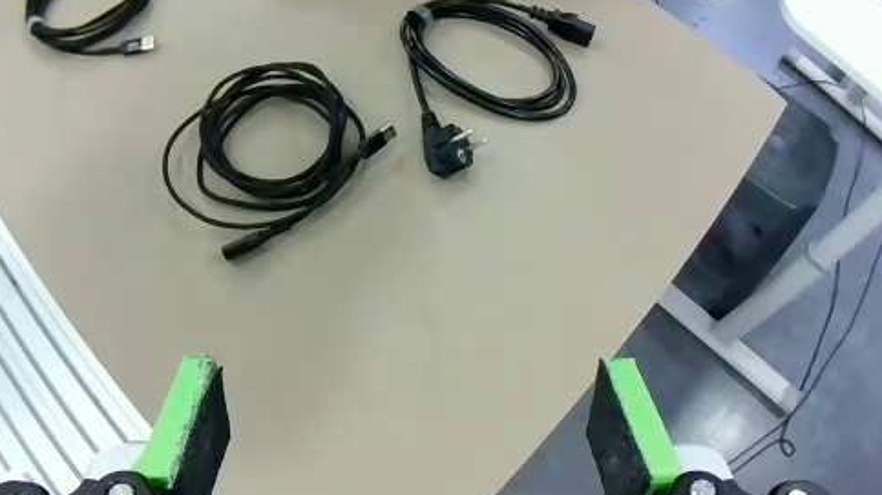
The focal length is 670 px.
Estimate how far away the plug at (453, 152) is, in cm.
52.4
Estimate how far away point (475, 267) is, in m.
0.48
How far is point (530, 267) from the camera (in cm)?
48.5
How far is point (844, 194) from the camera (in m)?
1.52
